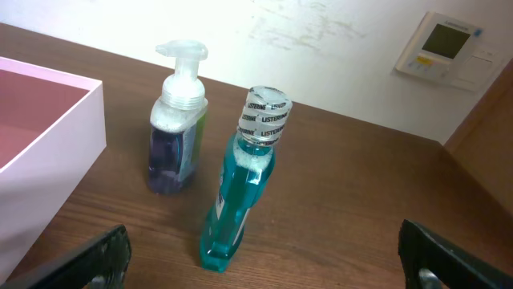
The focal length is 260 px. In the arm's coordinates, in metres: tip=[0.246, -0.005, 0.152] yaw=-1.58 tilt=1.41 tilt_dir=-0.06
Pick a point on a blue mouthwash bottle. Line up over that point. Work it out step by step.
Blue mouthwash bottle: pixel (244, 189)
Going straight down, the gripper lands: below the picture
Error right in the picture ≈ 0.007 m
Error up in the picture ≈ 0.078 m
Picture right, in the arm's axes = (cos(yaw), sin(yaw)) = (cos(-1.58), sin(-1.58)) = (-0.009, -1.000)
Picture up, in the arm's axes = (-sin(yaw), cos(yaw)) = (1.000, -0.009)
Move = error right × picture right + error up × picture up = 0.007 × (-0.009, -1.000) + 0.078 × (1.000, -0.009) = (0.078, -0.008) m
Goal = tip + move = (0.246, -0.005) + (0.078, -0.008) = (0.324, -0.013) m
Distance to move = √(0.078² + (-0.008)²) = 0.078 m
Already lined up (within 0.02 m)? 0.078 ≥ 0.02, so no
